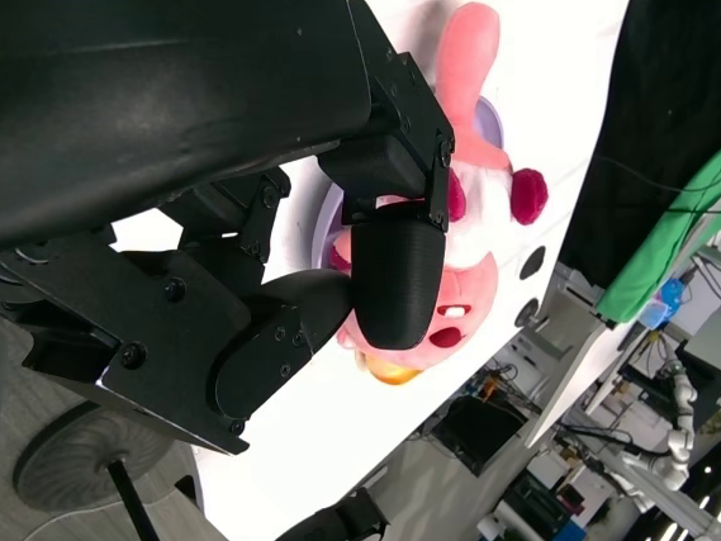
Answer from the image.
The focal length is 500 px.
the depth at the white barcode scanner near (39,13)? I don't see a white barcode scanner.
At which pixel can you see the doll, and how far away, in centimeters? (482,195), 28.2 centimetres
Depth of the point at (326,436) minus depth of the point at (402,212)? Approx. 44.2 centimetres.
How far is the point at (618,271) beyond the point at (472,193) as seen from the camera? Approx. 72.8 centimetres.
